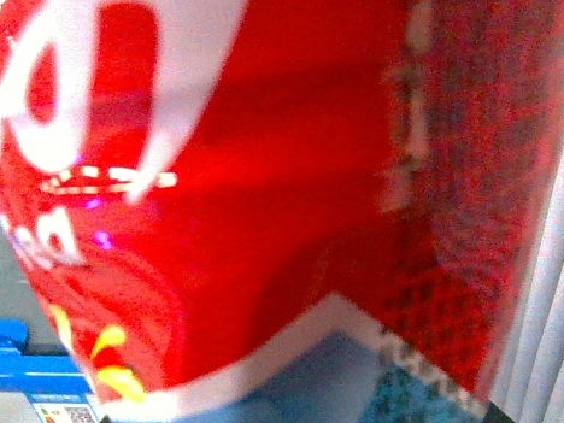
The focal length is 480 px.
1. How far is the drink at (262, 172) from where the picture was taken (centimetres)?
5.1 centimetres
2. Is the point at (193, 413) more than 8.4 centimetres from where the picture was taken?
nope
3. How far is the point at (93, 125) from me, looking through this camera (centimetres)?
4.9 centimetres
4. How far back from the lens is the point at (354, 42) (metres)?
0.049 metres
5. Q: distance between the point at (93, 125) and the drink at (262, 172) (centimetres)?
1.8 centimetres
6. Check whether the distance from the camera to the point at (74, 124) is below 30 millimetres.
nope
